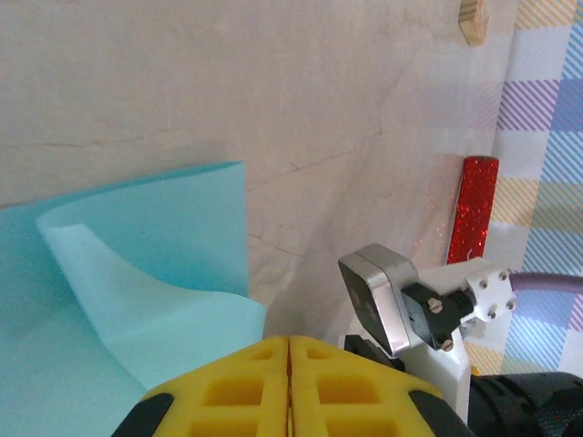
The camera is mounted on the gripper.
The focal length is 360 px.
Prompt: How far must the jaws travel forward to reach the level of the paper near x=147, y=249?
Response: 3.4 cm

Prompt: Sideways distance, fingertips to the red glittery cylinder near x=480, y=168?
Response: right: 24.1 cm

Prompt: How much reach is still needed along the approach axis to get level with the red glittery cylinder?
Response: 35.5 cm

